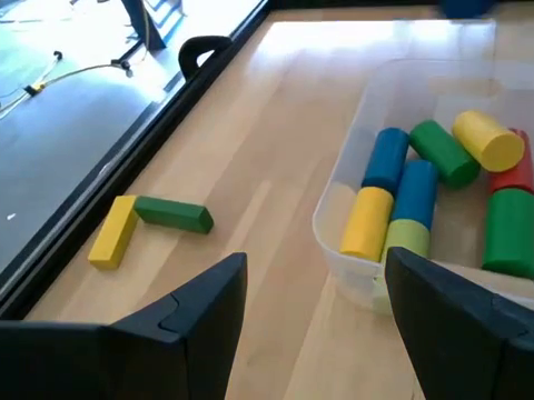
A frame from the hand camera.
Centring the red block at 514,178 horizontally in the photo means moving it to the left.
If the yellow block at 110,243 were picked up and set down at the red block at 514,178, it would have traveled across the image to the right.
Since the red block at 514,178 won't move, the green block at 160,211 must go to the right in the image to meet it.
from the camera's view, the green bar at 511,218 is, relative to the yellow block at 110,243, on the right.
In image terms, the vertical direction the yellow block at 110,243 must move to reach the red block at 514,178 is up.
